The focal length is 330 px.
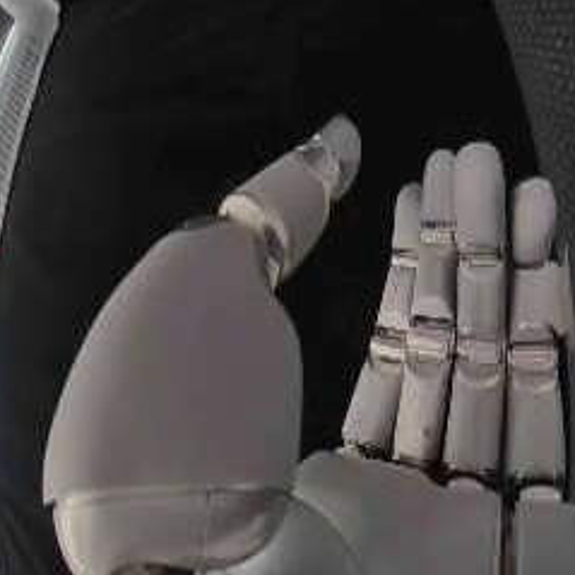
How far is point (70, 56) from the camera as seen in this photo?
38.98 inches

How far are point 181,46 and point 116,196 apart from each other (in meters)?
0.366

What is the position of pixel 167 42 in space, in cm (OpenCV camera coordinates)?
(-35.8, -55.3, 82.0)

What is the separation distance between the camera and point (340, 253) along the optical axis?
0.565 meters

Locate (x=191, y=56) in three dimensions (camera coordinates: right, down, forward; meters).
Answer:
(-0.266, -0.482, 0.779)

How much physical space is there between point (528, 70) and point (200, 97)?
0.712 metres

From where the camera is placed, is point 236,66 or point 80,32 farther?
point 80,32

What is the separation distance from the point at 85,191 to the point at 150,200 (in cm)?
27.0

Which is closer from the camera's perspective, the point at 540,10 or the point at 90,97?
the point at 540,10

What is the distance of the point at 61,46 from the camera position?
3.387 ft

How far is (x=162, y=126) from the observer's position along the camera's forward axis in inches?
30.76

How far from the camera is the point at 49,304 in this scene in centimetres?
85.7

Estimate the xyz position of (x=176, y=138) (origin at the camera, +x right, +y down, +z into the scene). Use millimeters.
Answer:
(-276, -288, 760)

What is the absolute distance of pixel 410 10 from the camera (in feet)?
1.858

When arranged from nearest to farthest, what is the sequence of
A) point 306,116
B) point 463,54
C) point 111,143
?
point 463,54 < point 306,116 < point 111,143

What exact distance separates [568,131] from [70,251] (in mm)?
1066

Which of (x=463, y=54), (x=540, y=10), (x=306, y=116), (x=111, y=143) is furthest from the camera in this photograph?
(x=111, y=143)

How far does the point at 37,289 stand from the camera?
0.884m

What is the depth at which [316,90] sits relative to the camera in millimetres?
647

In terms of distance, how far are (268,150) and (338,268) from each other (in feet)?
0.861

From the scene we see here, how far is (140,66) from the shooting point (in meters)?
0.841

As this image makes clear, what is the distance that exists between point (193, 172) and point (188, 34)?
0.353 m

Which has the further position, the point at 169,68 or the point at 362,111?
the point at 169,68
